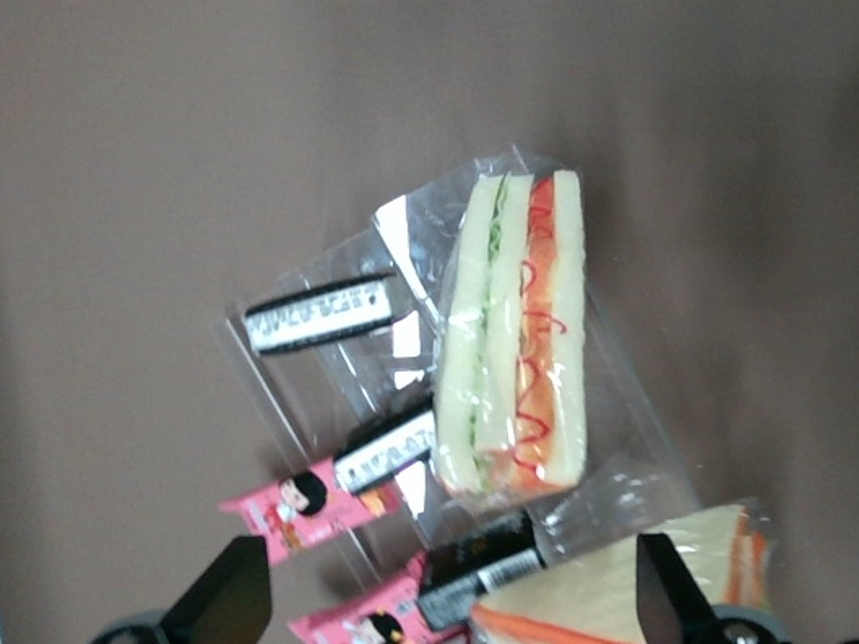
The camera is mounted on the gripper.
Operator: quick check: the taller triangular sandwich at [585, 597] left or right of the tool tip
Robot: Right, no doubt.
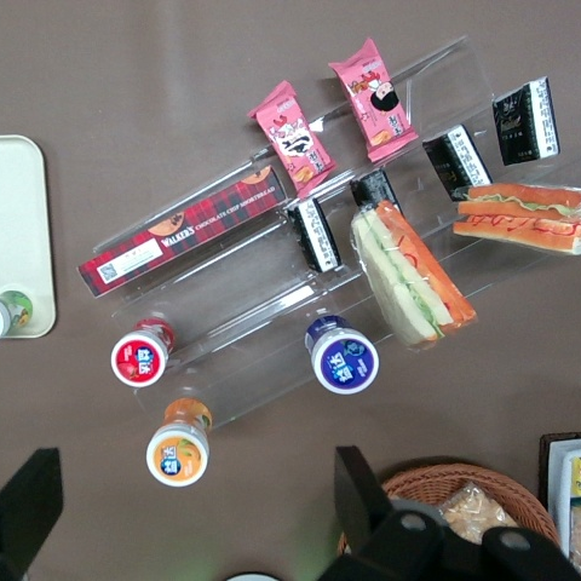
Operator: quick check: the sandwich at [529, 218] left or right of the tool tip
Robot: Right, no doubt.
